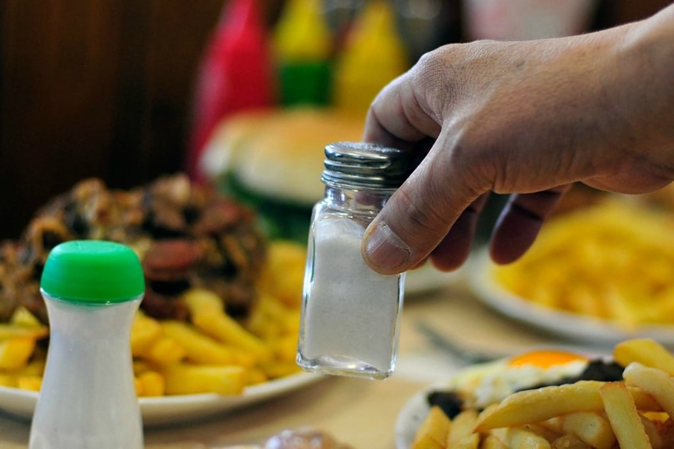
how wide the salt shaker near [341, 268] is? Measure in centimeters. 4.0
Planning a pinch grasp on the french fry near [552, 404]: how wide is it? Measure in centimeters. 1.2
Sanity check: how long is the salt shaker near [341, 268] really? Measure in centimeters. 9.8
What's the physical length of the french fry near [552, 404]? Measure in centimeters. 7.3
